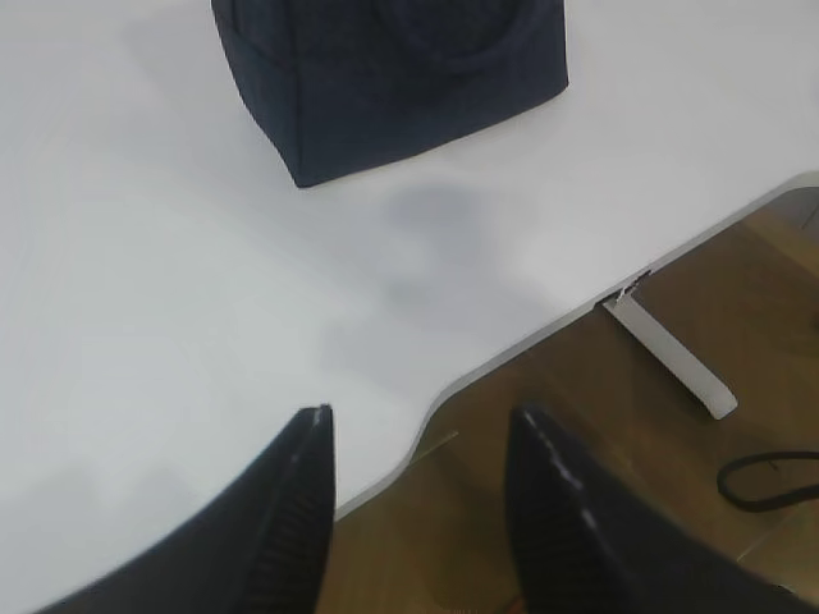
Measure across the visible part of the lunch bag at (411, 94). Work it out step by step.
Actual size ~ 22.3 cm
Edges: (239, 94), (558, 94)
Size in pixels = 558 - 239 = 319 px
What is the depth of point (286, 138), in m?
0.38
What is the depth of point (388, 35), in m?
0.34
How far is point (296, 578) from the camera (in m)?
0.11
